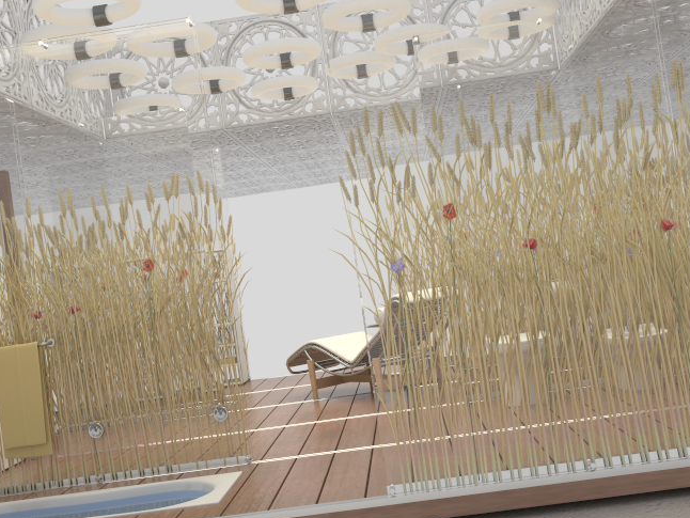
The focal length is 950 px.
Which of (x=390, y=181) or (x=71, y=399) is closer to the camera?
(x=390, y=181)

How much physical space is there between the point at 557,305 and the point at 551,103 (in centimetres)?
89

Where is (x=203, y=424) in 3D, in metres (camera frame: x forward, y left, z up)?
(5.46, 0.81, -0.95)

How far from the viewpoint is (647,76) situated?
4111 mm

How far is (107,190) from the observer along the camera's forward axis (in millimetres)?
5511

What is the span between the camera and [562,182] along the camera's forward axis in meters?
4.12

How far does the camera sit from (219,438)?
546cm

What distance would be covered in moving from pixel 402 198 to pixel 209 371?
1.89m

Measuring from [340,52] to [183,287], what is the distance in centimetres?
192

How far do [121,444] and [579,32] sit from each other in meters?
3.39

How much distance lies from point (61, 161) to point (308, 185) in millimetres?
12236

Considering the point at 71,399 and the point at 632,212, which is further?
the point at 71,399

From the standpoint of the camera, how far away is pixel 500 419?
13.5 feet

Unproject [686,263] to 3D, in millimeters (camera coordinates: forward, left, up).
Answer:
(4089, -1479, -18)

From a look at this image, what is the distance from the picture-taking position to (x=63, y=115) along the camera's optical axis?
18.2ft

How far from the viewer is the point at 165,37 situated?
5502 mm

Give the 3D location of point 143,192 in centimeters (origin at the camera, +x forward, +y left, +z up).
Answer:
(550, 117, 38)

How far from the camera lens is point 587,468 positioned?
162 inches

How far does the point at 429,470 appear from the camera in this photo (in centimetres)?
414

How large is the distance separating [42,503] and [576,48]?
368 centimetres

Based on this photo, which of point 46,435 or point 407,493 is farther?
point 46,435
